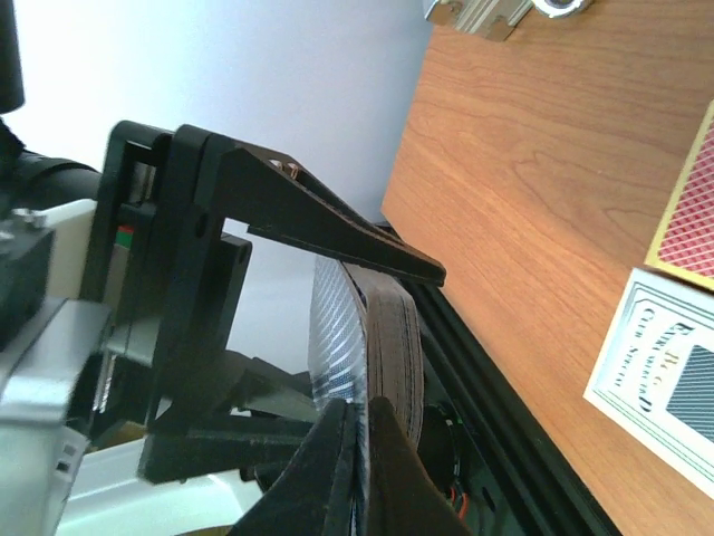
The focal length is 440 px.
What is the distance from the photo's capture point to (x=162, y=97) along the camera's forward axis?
1.417ft

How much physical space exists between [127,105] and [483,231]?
36.3 centimetres

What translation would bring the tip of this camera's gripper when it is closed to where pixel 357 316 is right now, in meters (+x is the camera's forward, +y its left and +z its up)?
(0.010, 0.001, 0.022)

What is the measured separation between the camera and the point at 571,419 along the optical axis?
0.230m

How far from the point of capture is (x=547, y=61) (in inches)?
10.54

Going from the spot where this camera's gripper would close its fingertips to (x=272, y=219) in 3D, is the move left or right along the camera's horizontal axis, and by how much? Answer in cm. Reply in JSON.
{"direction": "left", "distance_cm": 2.5}

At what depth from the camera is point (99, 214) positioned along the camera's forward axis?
4.71 inches

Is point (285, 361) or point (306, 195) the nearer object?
point (306, 195)

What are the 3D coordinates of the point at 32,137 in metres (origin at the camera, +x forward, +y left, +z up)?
(0.421, 0.316, 0.126)

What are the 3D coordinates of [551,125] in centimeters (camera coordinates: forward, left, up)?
(26.0, -11.6, 8.5)

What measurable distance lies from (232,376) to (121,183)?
0.085 metres

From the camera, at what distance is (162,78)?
1.390ft

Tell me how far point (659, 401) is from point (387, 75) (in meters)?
0.408

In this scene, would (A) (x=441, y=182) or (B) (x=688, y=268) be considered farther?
(A) (x=441, y=182)

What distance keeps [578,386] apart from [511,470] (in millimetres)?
78

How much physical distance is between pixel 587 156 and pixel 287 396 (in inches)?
7.77

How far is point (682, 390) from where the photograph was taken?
0.160 m

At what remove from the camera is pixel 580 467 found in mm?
222

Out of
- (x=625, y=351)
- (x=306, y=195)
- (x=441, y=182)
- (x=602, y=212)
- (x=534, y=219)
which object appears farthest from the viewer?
(x=441, y=182)

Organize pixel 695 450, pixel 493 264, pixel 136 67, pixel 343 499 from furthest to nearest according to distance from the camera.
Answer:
pixel 136 67, pixel 493 264, pixel 695 450, pixel 343 499

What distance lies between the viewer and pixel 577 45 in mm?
246

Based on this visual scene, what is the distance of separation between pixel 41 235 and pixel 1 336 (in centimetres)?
1.9

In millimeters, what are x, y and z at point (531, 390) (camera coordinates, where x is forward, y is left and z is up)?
(259, -104, -73)

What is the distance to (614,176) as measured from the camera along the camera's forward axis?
0.712 feet

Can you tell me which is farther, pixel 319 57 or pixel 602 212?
pixel 319 57

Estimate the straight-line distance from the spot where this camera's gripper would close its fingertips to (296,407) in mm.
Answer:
75

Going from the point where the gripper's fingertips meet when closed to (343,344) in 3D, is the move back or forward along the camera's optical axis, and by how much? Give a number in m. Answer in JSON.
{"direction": "forward", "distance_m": 0.019}
